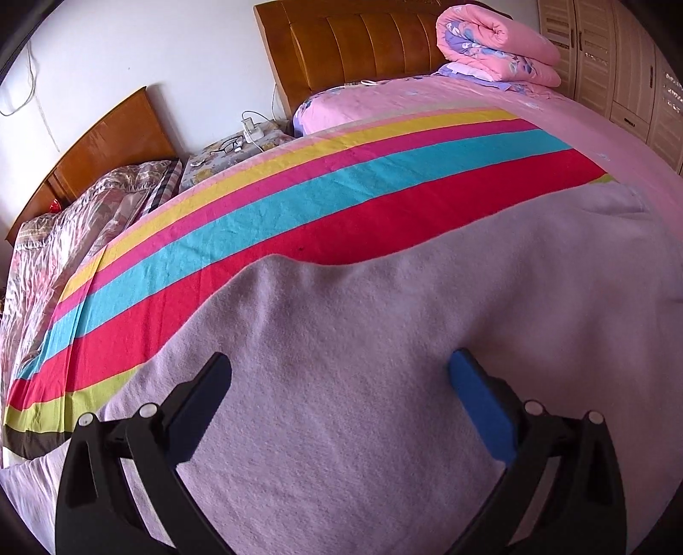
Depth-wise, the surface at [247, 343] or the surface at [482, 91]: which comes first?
surface at [247, 343]

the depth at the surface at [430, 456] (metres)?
0.083

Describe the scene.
This is a bedroom with two wooden headboards and a wooden cabinet at the right. A large greyish-purple cloth and brightly coloured stripes fill the foreground, with folded pink bedding on the bed behind. Two dark gripper fingers reach in from the bottom, one with a blue pad.

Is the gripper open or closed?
The gripper is open, with its two fingers spread well apart.

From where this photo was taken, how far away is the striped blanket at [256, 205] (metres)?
0.225

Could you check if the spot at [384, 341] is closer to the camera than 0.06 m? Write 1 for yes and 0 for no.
0

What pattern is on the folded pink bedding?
A floral pattern

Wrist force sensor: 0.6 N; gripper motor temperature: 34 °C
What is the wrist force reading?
The wrist force sensor reads 0.6 N.

